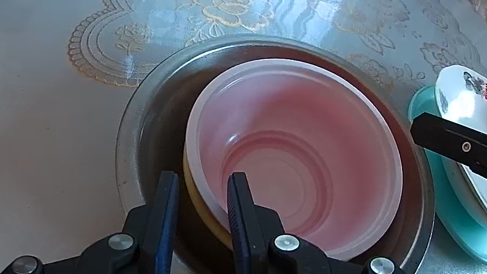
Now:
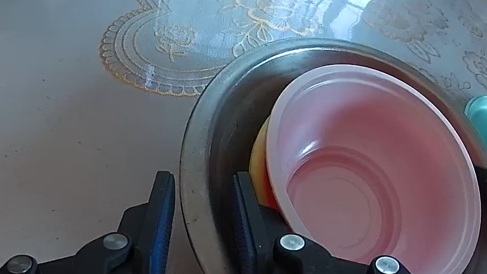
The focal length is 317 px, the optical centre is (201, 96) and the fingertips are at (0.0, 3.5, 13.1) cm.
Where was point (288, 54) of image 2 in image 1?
[220, 50]
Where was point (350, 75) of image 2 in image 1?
[278, 67]
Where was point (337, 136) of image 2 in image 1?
[271, 121]
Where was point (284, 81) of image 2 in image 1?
[213, 75]
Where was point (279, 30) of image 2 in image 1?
[230, 26]
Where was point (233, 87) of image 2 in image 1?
[165, 81]
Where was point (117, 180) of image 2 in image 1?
[78, 167]
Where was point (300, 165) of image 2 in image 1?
[236, 148]
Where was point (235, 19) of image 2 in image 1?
[190, 16]
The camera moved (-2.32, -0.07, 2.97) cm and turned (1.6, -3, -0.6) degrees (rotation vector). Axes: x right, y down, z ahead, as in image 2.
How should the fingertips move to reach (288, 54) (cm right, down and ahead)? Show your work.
Match in image 1: (220, 50)
Lens distortion: small
Without the rotation = (220, 50) rotated by (-1.6, 3, 0.6) degrees = (237, 59)
Disparity in x = 237 - 288 = -51 px
Pixels from centre = 237 - 201 = 36 px
Depth = (focal length * move right - pixels from centre * move ahead) / disparity = (317 * (-2.32) - 36 * 2.97) / (-51) = (-735.44 - 106.92) / (-51) = -842.36 / (-51) = 16.5 cm
Right of the camera: about 4.7 cm
Down from the camera: about -2.3 cm
Offset = (right, down, depth) - fingertips = (4.7, -2.3, 16.5) - (0.0, 3.5, 13.1) = (4.7, -5.8, 3.4) cm
Is that point where the fingertips would close? no
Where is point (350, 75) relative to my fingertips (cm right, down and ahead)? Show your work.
Match in image 1: (278, 67)
Lens distortion: too large to triangulate
Estimated depth: about 14.9 cm
Right of the camera: about 7.6 cm
Down from the camera: about -1.1 cm
Offset = (right, down, depth) - fingertips = (7.6, -1.1, 14.9) - (0.0, 3.5, 13.1) = (7.6, -4.6, 1.8) cm
Is that point where the fingertips would close? no
